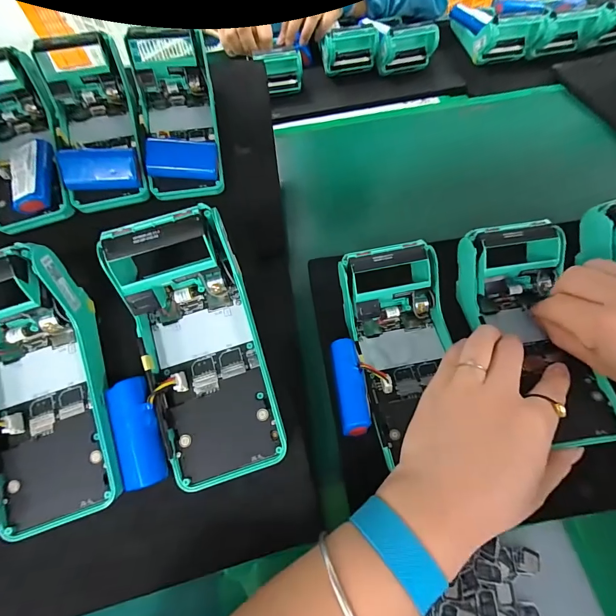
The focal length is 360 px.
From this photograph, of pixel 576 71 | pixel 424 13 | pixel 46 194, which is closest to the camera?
pixel 46 194

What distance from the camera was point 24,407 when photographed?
0.242 m

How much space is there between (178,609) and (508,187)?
0.646 metres

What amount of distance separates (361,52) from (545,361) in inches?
20.45

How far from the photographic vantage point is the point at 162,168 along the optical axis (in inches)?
13.96

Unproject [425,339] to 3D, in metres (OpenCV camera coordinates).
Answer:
(0.098, 0.026, 0.303)

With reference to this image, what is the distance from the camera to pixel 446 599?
0.236 metres

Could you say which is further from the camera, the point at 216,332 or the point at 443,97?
the point at 443,97

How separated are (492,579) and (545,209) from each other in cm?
49.7

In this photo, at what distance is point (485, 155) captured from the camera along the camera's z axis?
57.6 centimetres

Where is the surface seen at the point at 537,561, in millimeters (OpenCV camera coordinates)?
(156, 172, 245)

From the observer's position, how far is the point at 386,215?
2.223ft

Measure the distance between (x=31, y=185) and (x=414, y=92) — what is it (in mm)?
514

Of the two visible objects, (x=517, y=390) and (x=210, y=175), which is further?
(x=210, y=175)

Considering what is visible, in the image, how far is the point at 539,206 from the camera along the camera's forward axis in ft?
1.780

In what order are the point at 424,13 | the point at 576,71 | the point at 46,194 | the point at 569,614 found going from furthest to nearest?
the point at 424,13
the point at 576,71
the point at 46,194
the point at 569,614

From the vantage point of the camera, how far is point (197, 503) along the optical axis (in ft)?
0.824

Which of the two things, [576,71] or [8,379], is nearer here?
[8,379]

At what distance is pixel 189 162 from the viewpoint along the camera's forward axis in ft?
1.162

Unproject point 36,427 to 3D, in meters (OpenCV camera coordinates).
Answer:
(-0.179, 0.078, 0.239)

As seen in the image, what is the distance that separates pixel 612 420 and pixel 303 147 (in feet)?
1.849

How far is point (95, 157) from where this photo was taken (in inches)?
13.04

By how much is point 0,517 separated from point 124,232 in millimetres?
189
